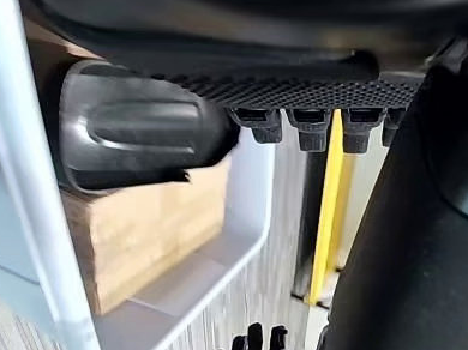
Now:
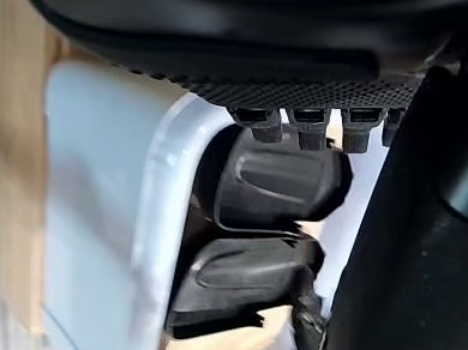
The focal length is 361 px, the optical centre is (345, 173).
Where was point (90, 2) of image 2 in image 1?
on the gripper
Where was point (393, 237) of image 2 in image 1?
on the gripper
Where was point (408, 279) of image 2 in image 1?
on the gripper
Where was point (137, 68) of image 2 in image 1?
on the gripper
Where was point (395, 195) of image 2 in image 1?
on the gripper
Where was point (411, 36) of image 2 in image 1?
on the gripper
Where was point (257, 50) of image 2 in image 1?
on the gripper
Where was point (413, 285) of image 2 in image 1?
on the gripper
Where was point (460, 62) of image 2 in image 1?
on the gripper
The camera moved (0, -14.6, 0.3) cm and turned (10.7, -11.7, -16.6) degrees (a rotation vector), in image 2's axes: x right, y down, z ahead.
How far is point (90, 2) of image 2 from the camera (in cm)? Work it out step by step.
Same point in image 1: it moves with the camera, so can't triangulate
Depth by eye ≈ 5.6 cm
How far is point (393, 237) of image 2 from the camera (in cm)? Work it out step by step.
Same point in image 1: it moves with the camera, so can't triangulate
Depth by eye ≈ 7.2 cm
